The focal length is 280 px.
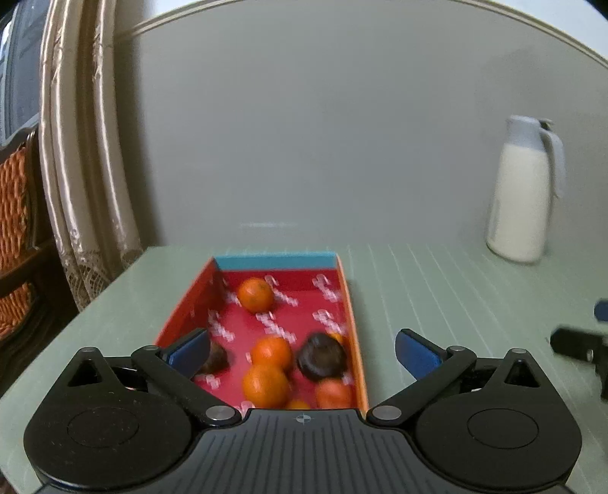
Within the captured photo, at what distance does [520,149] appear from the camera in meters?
0.347

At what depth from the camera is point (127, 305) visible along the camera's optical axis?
36.2cm

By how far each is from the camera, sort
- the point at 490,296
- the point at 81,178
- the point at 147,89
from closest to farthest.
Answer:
the point at 490,296, the point at 81,178, the point at 147,89

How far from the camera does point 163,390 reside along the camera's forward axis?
68 millimetres

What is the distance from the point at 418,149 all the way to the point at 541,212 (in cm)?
26.1

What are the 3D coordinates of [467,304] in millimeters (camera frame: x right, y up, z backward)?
(217, -57, -328)

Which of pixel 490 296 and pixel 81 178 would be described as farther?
pixel 81 178

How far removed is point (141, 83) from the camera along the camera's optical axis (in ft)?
1.526

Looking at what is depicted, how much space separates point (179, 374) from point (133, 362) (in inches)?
0.79

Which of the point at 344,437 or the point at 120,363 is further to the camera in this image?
the point at 120,363

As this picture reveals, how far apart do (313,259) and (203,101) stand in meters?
0.407

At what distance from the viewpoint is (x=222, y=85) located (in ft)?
1.527

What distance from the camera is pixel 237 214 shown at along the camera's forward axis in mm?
580

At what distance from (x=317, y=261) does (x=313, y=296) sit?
0.048 metres

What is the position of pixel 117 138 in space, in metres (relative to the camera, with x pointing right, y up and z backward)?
(-0.399, 0.265, -0.470)

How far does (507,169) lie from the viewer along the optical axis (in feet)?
1.249

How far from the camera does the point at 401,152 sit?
487mm

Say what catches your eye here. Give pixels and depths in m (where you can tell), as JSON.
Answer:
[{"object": "red box", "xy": [344, 289], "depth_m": 0.281}, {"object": "wicker chair", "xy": [15, 236]}]
